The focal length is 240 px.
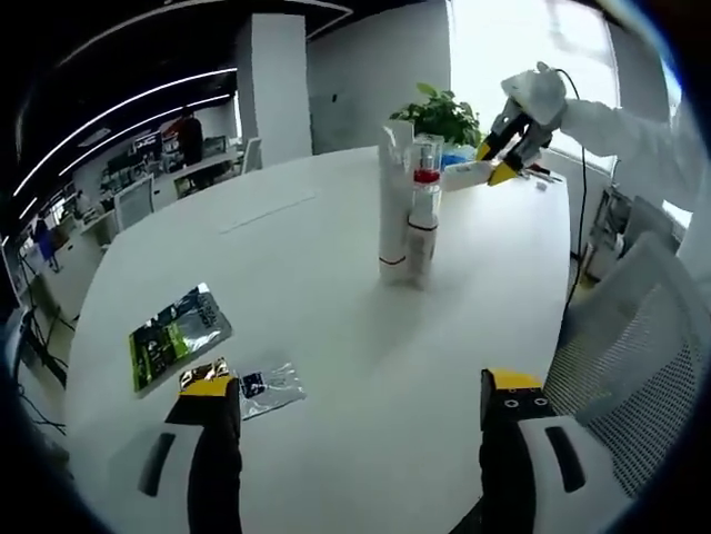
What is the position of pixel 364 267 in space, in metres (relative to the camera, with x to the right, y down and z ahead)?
(0.007, 0.001, 0.326)

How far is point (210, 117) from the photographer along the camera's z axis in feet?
10.790

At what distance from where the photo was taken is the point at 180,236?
455 millimetres

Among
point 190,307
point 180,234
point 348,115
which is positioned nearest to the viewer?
point 190,307

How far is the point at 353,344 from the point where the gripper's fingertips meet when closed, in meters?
0.104

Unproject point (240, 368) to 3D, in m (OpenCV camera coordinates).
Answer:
(-0.119, 0.101, 0.198)

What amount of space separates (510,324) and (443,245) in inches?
6.93

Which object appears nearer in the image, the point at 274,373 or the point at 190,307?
the point at 274,373

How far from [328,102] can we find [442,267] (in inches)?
143.67

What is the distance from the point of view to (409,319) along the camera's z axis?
24.7 cm

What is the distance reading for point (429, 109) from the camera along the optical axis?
30.43 inches

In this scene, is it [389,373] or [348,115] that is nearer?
[389,373]

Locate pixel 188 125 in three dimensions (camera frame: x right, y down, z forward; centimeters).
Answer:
(-257.8, -212.8, 234.5)

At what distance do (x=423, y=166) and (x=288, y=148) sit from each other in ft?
9.731

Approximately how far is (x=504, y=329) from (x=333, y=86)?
3722 millimetres

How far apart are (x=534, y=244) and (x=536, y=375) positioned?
0.979 ft

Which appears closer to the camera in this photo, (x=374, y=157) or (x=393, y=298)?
(x=393, y=298)

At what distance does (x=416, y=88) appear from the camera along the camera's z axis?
2.062 meters

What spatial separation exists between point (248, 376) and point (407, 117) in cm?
104.6

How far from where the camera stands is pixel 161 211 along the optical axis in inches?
26.14

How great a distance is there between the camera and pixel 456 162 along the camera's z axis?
2.398 feet

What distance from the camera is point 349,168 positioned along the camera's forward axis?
0.825m

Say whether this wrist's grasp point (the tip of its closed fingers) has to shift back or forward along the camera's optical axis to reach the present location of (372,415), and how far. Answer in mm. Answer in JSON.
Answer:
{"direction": "forward", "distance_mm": 40}

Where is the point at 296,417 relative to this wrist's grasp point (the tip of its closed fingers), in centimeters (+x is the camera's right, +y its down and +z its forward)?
(-5.1, 7.5, 3.8)

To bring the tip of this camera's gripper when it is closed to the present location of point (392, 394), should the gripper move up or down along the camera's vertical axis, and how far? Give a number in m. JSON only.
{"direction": "down", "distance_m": 0.058}

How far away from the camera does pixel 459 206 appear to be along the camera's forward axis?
1.646 feet

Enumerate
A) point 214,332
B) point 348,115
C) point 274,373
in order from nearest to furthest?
1. point 274,373
2. point 214,332
3. point 348,115
